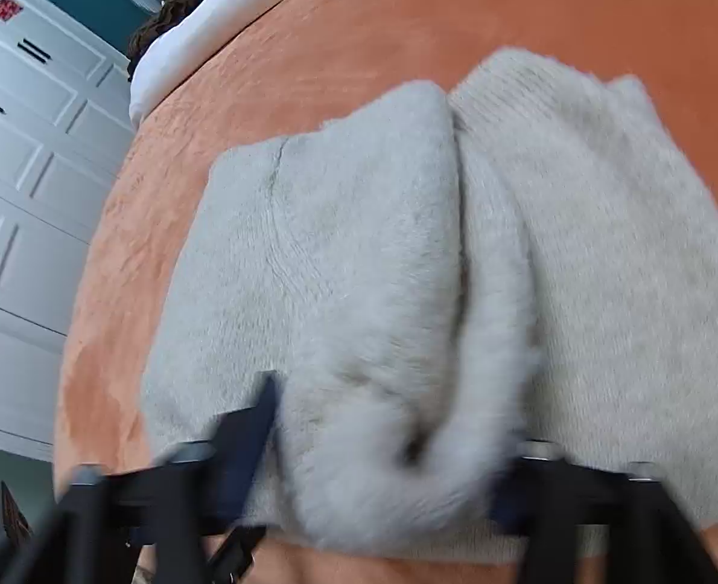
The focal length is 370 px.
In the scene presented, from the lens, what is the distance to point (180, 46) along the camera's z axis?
0.76 metres

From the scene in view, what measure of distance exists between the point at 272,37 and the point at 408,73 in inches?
17.18

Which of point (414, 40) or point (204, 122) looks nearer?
point (414, 40)

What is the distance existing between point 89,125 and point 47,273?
0.81 meters

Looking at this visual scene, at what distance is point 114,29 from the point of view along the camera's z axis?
1397 mm

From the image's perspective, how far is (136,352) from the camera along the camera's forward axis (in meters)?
0.37

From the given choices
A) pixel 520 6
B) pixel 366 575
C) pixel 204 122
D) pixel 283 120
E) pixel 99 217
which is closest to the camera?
pixel 366 575

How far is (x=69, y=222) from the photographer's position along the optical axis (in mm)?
1190

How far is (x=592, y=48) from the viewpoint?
0.19 metres

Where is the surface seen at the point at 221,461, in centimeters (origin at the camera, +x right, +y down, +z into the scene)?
(-3.0, 3.7, 7.3)

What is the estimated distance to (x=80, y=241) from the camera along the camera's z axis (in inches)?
48.17

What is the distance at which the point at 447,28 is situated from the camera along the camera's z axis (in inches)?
11.12

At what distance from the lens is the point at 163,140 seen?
2.180ft

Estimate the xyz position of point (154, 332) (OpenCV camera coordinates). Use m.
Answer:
(-0.220, 0.044, 0.361)

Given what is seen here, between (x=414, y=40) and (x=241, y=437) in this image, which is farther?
(x=414, y=40)

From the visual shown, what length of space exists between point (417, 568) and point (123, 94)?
229.0cm

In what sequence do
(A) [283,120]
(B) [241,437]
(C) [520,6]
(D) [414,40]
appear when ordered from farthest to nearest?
(A) [283,120] > (D) [414,40] > (C) [520,6] > (B) [241,437]

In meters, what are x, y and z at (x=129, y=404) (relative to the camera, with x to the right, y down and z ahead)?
(-0.257, 0.126, 0.351)

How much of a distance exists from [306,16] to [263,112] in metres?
0.27

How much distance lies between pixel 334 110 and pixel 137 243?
372mm

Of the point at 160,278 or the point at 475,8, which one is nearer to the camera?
the point at 475,8

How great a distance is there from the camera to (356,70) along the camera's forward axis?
12.98 inches

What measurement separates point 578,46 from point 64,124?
1.93m
